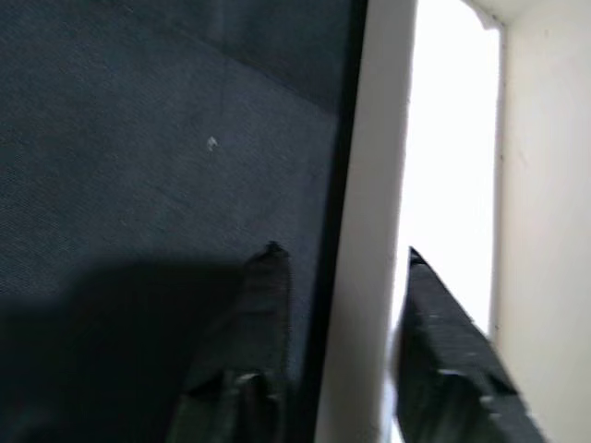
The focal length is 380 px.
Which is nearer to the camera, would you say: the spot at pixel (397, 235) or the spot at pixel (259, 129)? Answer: the spot at pixel (397, 235)
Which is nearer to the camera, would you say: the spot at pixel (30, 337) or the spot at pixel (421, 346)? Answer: the spot at pixel (421, 346)
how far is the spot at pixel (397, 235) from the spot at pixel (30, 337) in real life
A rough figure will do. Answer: 91 mm
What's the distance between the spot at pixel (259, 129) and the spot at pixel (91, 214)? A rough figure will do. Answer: 55 mm
